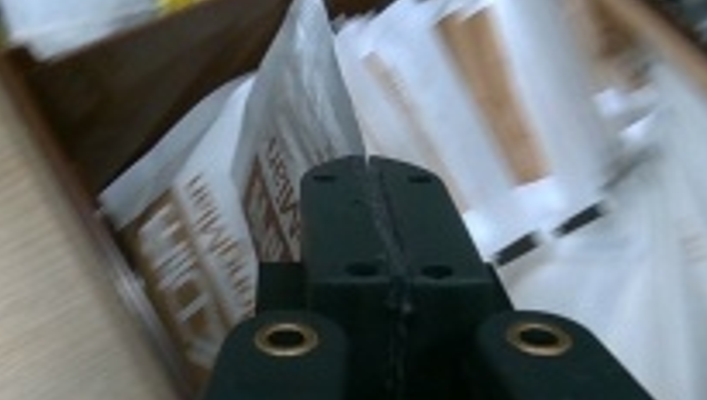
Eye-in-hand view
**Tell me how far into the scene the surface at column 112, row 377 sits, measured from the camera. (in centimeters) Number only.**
15.8

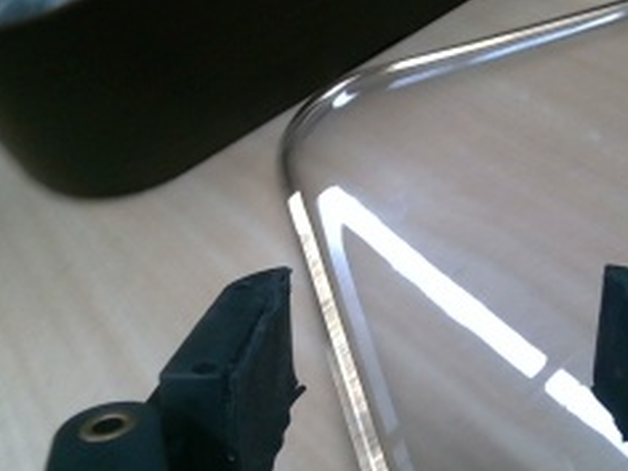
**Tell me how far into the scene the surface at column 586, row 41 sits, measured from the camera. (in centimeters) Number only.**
20.7

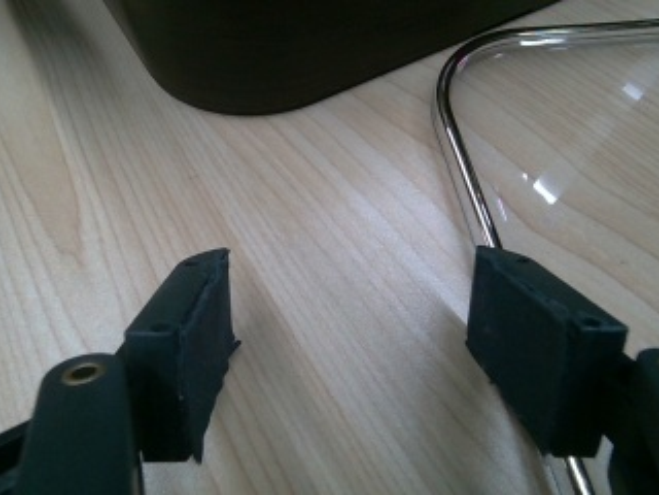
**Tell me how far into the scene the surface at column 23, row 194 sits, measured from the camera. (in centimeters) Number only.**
12.7

